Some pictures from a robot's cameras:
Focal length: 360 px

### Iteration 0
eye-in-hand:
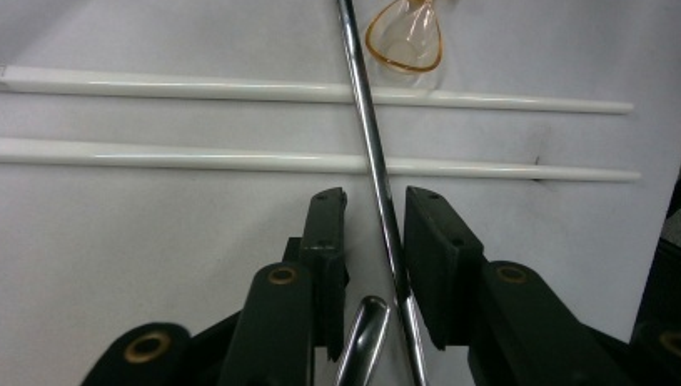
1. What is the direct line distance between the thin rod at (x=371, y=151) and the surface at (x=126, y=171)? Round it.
0.08 metres.
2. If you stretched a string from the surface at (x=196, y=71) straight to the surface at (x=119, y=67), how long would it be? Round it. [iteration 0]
0.03 metres.

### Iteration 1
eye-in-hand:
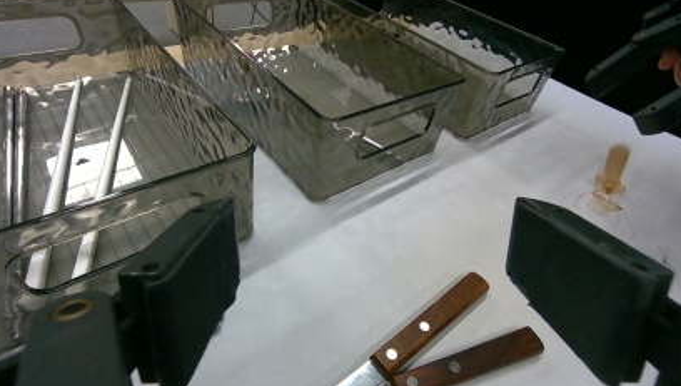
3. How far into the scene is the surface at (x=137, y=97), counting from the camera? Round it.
0.34 metres.
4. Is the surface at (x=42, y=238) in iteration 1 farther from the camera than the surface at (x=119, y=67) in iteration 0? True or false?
True.

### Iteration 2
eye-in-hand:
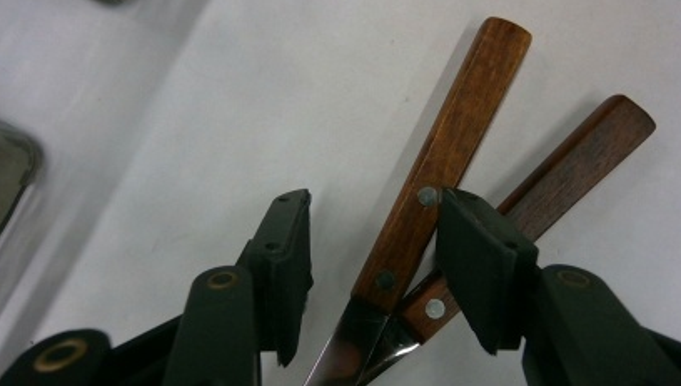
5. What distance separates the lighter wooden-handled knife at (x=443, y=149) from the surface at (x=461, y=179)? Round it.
0.01 metres.
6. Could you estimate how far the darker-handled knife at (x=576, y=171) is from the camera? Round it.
0.11 metres.
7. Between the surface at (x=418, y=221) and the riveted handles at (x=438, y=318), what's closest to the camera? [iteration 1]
The riveted handles at (x=438, y=318).

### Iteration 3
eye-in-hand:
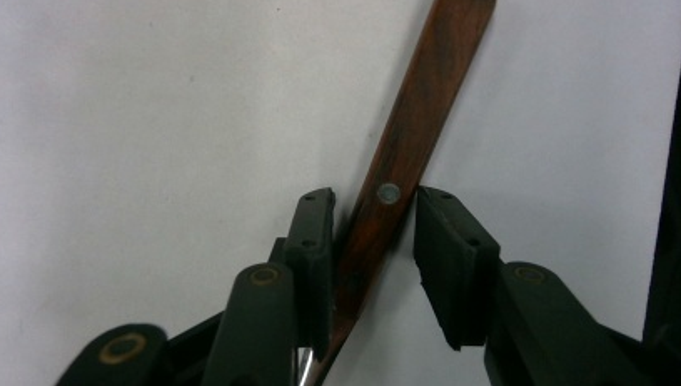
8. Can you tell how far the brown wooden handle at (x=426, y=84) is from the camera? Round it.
0.09 metres.
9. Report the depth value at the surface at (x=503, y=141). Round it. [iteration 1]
0.39 metres.
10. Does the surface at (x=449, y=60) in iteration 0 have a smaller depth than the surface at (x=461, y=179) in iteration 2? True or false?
False.
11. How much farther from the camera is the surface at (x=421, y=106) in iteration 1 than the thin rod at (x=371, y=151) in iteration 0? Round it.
0.16 metres.
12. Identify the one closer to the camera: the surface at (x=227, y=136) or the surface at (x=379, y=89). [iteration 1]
The surface at (x=227, y=136).
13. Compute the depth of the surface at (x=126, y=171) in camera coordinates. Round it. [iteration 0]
0.12 metres.
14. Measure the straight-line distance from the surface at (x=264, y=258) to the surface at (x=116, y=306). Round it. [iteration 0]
0.04 metres.
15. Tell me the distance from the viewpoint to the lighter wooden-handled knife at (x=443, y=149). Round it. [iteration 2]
0.11 metres.
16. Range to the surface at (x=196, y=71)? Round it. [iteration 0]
0.13 metres.
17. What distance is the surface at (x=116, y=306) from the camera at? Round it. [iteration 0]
0.10 metres.
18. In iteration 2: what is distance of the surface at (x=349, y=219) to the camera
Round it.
0.12 metres.
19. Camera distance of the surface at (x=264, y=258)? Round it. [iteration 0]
0.11 metres.
